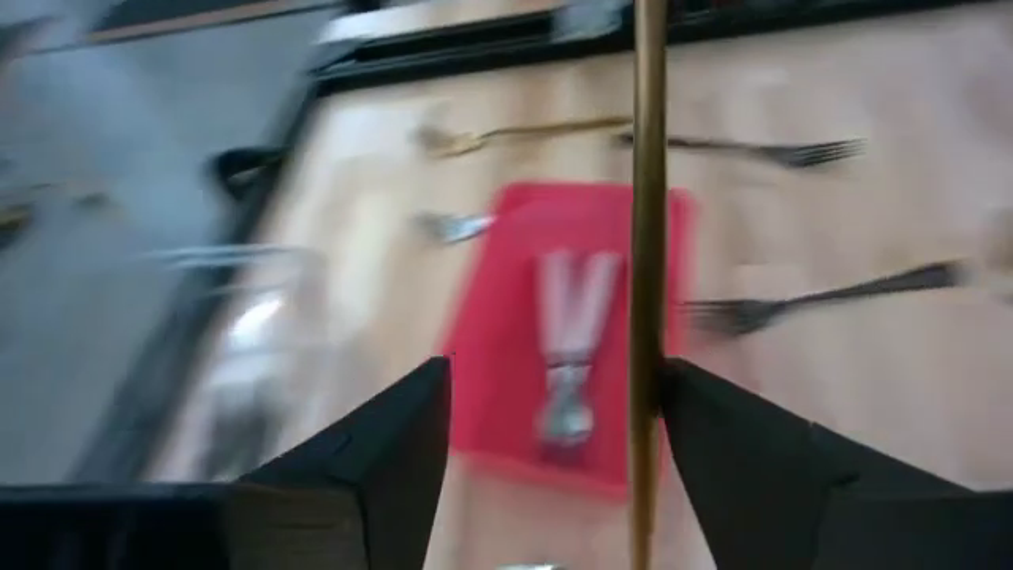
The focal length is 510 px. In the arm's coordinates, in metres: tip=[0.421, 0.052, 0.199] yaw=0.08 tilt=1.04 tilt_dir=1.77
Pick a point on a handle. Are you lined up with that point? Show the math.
Handle: pixel (937, 276)
Spot straight below the gripper: (613, 565)
Gap right in the image ≈ 0.221 m
Gap up in the image ≈ 0.151 m
Image right, in the arm's axes = (cos(yaw), sin(yaw)) = (cos(0.08), sin(0.08)) = (0.997, 0.080)
Image up, in the arm's axes = (-sin(yaw), cos(yaw)) = (-0.080, 0.997)
Move = gap right * image right + gap up * image up = 0.221 * (0.997, 0.080) + 0.151 * (-0.080, 0.997) = (0.208, 0.168) m
Goal = tip + move = (0.421, 0.052) + (0.208, 0.168) = (0.629, 0.220) m
Length of the move = sqrt(0.208^2 + 0.168^2) = 0.267 m
Lined up (within 0.02 m)? 0.267 >= 0.02, so no
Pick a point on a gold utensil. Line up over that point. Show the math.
Gold utensil: pixel (445, 143)
Spot straight below the gripper: (613, 565)
Gap right in the image ≈ -0.112 m
Gap up in the image ≈ 0.366 m
Image right, in the arm's axes = (cos(yaw), sin(yaw)) = (cos(0.08), sin(0.08)) = (0.997, 0.080)
Image up, in the arm's axes = (-sin(yaw), cos(yaw)) = (-0.080, 0.997)
Move = gap right * image right + gap up * image up = -0.112 * (0.997, 0.080) + 0.366 * (-0.080, 0.997) = (-0.141, 0.356) m
Goal = tip + move = (0.421, 0.052) + (-0.141, 0.356) = (0.280, 0.408) m
Length of the move = sqrt((-0.141)^2 + 0.356^2) = 0.383 m
Lined up before the move (within 0.02 m)? 0.383 >= 0.02, so no
